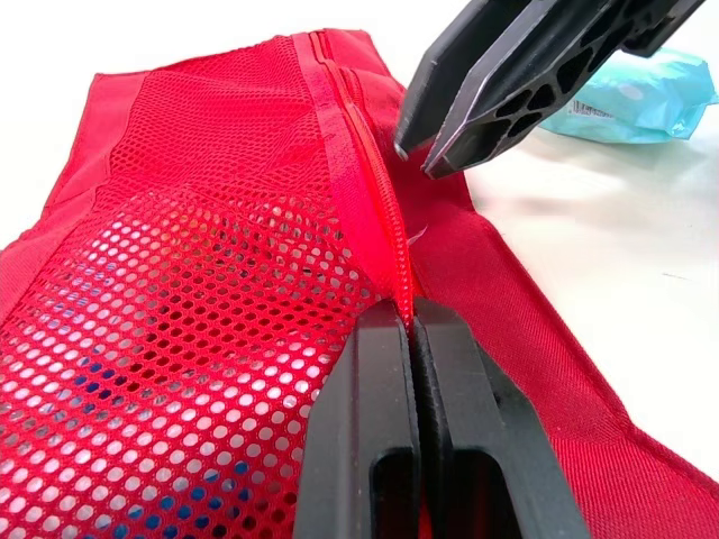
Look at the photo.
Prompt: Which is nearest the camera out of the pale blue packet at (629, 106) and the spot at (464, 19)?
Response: the spot at (464, 19)

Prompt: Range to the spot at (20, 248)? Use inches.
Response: 5.7 inches

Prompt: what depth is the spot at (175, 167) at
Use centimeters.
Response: 15.8 centimeters

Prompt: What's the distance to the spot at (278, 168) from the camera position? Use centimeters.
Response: 14.6 centimeters

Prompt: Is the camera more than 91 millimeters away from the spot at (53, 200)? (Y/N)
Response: Y

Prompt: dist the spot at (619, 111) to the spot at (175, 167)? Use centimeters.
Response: 17.3 centimeters

